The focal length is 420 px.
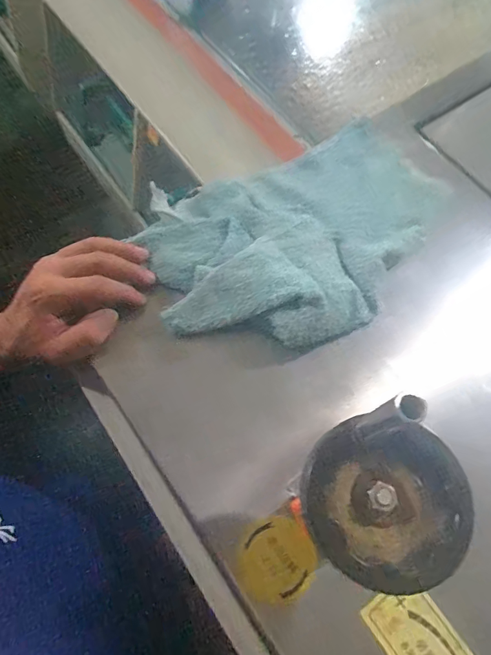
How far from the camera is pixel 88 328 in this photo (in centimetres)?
35.9

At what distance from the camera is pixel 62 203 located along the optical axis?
3.532 feet

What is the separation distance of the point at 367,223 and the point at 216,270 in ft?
0.516

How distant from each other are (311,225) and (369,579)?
0.296 metres

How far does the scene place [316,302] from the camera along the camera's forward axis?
0.355 m

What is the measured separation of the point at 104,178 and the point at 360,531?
1.049 m

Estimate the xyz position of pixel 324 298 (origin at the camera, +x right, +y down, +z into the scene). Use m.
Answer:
(0.067, -0.025, 0.357)

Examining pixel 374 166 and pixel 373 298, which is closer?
pixel 373 298

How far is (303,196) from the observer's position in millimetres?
432

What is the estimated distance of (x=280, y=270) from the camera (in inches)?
14.39

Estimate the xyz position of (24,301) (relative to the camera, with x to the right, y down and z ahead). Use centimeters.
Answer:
(-18.2, -2.1, 34.6)

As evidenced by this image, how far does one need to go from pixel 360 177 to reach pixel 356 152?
42 millimetres

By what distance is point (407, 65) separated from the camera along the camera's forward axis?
2.537ft

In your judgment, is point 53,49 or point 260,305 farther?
point 53,49

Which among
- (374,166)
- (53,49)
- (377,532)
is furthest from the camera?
(53,49)

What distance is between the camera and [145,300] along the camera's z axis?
38.0 cm

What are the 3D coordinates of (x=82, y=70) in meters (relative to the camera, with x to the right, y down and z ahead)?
(-0.353, -0.557, 0.909)

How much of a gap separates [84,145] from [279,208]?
80.3 cm

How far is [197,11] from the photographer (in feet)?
2.093

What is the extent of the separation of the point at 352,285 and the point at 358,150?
187mm

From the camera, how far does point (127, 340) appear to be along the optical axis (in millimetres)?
374

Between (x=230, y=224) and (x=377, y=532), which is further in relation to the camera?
(x=230, y=224)

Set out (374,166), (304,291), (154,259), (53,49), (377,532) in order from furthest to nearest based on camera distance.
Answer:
1. (53,49)
2. (374,166)
3. (154,259)
4. (304,291)
5. (377,532)
